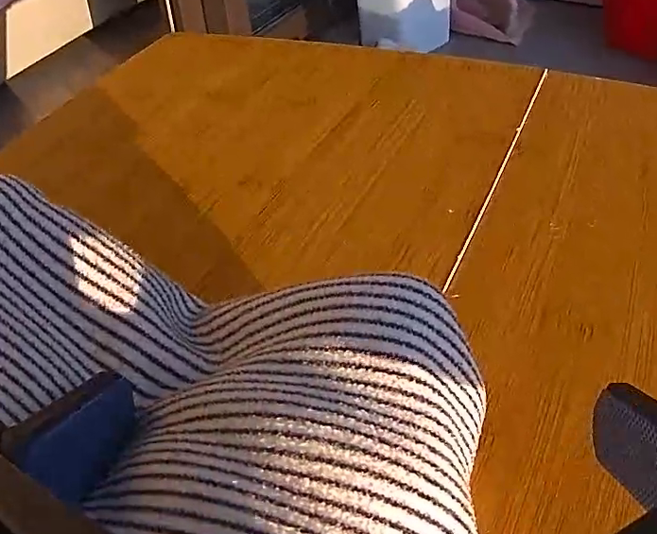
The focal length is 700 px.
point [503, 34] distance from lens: 65 in
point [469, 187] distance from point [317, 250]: 3 in
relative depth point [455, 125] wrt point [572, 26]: -54 in
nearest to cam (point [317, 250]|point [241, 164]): Point [317, 250]
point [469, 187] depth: 12 in
